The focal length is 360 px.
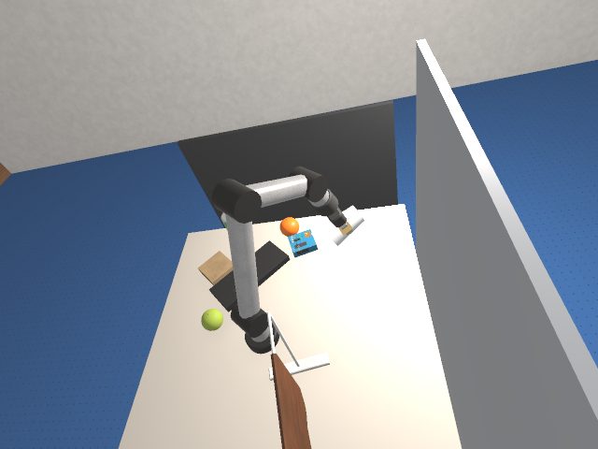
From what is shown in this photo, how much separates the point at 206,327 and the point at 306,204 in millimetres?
781

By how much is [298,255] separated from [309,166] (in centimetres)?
45.6

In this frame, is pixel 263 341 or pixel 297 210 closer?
pixel 263 341

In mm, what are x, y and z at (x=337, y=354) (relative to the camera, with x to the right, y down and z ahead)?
(102, 339, 951)

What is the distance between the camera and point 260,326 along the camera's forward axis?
0.925 metres

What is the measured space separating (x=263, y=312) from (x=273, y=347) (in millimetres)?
232

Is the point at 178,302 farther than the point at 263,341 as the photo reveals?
Yes

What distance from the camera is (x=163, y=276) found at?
2.504 m

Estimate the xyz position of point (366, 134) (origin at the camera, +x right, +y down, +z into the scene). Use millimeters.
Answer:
(257, -342, 1377)

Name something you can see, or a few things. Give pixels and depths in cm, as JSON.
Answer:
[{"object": "cup", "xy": [351, 220], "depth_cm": 106.3}, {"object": "box", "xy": [265, 267], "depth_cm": 117.1}]

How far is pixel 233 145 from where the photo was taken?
1.435 meters

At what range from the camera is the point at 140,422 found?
947 millimetres

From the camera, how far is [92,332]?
2314 mm

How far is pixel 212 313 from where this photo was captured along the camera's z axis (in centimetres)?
105.7

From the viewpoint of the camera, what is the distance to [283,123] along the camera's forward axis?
1359 mm

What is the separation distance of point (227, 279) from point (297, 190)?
1.547 feet

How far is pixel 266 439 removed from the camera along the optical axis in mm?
852
